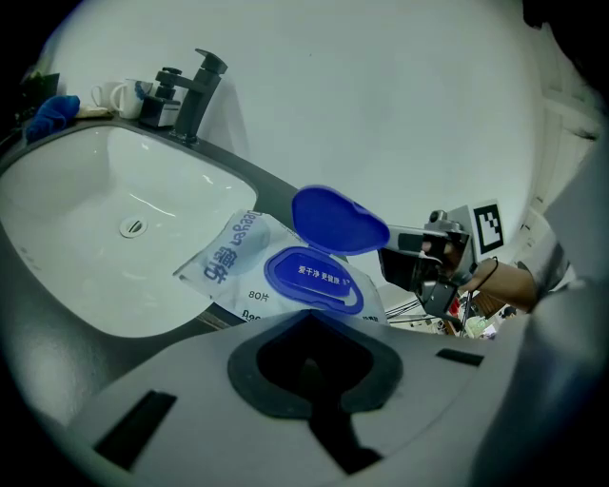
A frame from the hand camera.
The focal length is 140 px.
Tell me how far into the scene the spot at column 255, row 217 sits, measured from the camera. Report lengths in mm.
I'd estimate 138 mm.
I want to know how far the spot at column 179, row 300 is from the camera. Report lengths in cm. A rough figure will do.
I'd say 7 cm.
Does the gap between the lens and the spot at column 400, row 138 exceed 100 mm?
yes
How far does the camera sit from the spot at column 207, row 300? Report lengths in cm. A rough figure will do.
The camera is 8 cm from the spot at column 207, row 300.
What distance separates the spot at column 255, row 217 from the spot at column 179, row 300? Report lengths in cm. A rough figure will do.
Around 10 cm.
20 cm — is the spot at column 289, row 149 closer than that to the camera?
no
